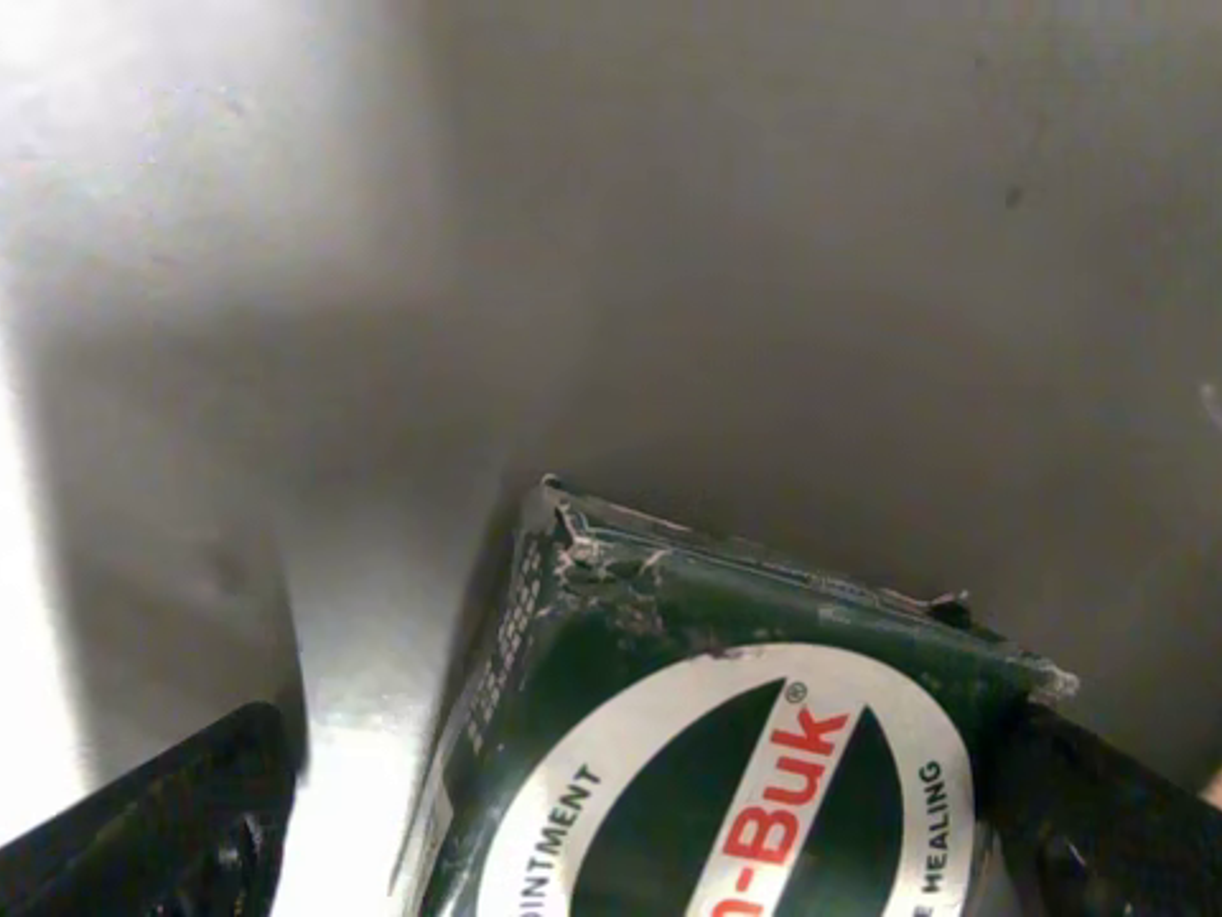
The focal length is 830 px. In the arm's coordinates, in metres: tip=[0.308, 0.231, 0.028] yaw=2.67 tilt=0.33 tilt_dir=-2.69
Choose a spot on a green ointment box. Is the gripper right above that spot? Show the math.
Green ointment box: at (724, 717)
Going straight down, the gripper lands at: (624, 752)
Offset right in the image ≈ 0.008 m
Offset up in the image ≈ 0.012 m
Image right, in the arm's axes = (cos(yaw), sin(yaw)) = (cos(2.67), sin(2.67)) = (-0.891, 0.454)
Image up, in the arm's axes = (-sin(yaw), cos(yaw)) = (-0.454, -0.891)
Move = offset right × image right + offset up × image up = 0.008 × (-0.891, 0.454) + 0.012 × (-0.454, -0.891) = (-0.013, -0.007) m
New position = tip + move = (0.308, 0.231) + (-0.013, -0.007) = (0.295, 0.224) m
Distance to move = √((-0.013)² + (-0.007)²) = 0.015 m
Lined up (within 0.02 m)? 0.015 < 0.02, so yes
